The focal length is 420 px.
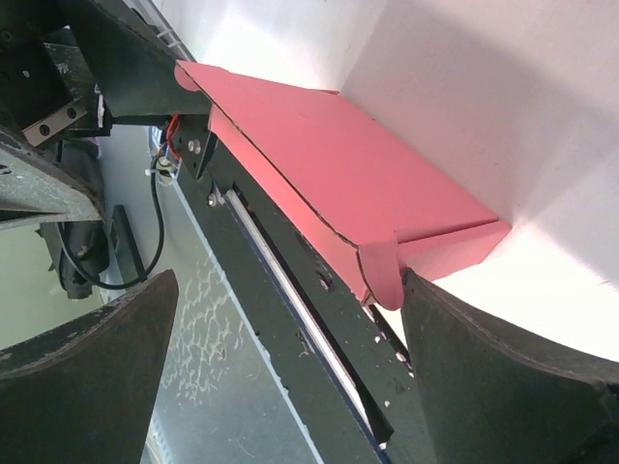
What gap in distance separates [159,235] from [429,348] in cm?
45.7

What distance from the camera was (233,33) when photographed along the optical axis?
13.44 inches

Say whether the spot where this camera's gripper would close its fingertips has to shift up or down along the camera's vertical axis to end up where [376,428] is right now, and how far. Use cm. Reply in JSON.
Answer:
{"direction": "down", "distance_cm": 10.3}

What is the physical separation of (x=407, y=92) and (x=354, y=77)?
0.132ft

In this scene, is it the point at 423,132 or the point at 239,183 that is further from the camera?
the point at 239,183

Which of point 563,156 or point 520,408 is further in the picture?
point 563,156

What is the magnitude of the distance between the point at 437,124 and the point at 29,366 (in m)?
0.194

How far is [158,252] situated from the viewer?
487mm

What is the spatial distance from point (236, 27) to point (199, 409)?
0.398 m

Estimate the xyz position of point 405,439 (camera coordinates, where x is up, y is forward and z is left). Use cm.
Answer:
(-12.0, 24.2, -5.5)

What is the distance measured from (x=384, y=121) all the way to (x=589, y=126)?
0.325ft

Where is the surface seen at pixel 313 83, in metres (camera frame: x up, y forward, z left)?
(0.097, 0.272, -0.003)

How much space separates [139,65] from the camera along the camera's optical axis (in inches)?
8.23

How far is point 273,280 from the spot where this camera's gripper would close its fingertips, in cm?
17.6

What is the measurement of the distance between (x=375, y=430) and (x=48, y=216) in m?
0.215

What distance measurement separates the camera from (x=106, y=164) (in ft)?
2.188

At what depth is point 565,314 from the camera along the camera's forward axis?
172 millimetres

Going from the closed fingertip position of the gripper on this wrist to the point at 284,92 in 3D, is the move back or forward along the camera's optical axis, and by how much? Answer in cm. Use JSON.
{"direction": "forward", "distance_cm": 6.1}

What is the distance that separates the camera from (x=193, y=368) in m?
0.467

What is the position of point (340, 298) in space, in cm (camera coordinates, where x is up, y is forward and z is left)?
(-4.3, 27.2, -2.0)

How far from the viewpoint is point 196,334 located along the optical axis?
45.1 cm

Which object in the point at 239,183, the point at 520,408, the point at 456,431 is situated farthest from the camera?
the point at 239,183

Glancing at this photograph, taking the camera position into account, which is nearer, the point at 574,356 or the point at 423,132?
the point at 574,356

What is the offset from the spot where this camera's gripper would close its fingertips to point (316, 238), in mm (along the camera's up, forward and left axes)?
(15, 3, -11)

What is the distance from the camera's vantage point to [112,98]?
0.230 metres

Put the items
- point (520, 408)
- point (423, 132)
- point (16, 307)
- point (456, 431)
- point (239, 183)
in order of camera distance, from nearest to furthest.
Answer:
point (520, 408)
point (456, 431)
point (423, 132)
point (239, 183)
point (16, 307)

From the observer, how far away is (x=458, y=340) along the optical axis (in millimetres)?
99
